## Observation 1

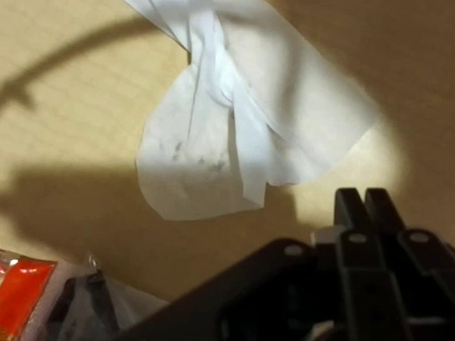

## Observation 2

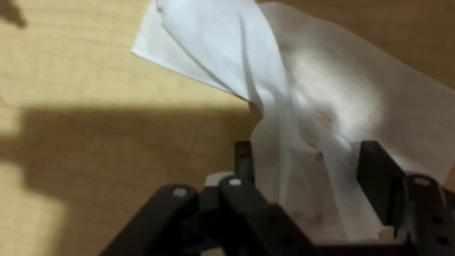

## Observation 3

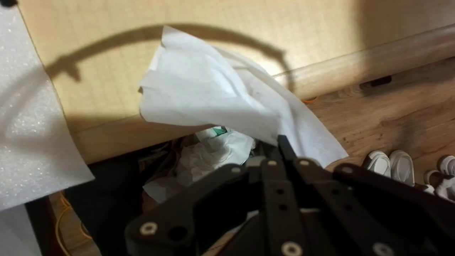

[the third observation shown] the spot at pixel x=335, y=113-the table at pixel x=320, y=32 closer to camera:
The table at pixel x=320, y=32.
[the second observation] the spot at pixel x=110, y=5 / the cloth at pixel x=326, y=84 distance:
10.9 cm.
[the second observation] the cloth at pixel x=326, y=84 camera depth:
17.4 cm.
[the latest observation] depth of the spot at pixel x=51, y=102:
19.1 cm.
